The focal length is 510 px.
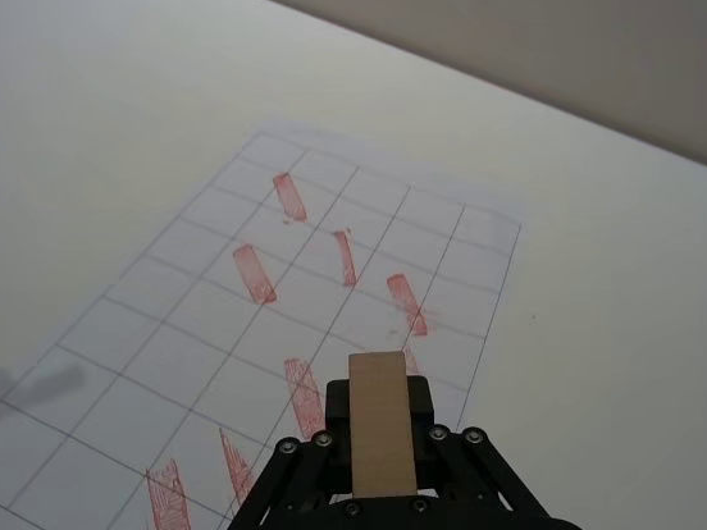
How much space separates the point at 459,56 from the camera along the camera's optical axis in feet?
1.38

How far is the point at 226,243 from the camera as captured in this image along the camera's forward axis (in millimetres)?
299

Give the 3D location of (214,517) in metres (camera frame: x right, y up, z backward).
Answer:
(-0.058, -0.106, -0.211)

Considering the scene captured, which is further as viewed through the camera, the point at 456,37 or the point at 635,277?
the point at 456,37

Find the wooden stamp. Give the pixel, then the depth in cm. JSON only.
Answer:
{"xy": [381, 423], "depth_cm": 15.6}

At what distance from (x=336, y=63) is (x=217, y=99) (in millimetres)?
105

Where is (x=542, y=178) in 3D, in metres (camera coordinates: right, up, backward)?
(0.134, 0.061, -0.353)

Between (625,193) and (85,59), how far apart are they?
417 millimetres

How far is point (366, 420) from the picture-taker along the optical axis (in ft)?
0.51

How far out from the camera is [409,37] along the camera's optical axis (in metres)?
0.43

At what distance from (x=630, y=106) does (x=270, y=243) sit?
0.29 metres

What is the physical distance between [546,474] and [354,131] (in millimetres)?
253

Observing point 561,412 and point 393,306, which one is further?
point 393,306

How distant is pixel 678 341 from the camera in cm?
28.2

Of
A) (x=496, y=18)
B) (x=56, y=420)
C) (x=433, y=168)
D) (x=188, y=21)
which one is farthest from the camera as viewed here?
(x=188, y=21)

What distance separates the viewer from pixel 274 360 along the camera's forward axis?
256 millimetres

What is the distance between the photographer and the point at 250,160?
341 millimetres

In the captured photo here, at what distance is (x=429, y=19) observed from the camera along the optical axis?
0.41 m
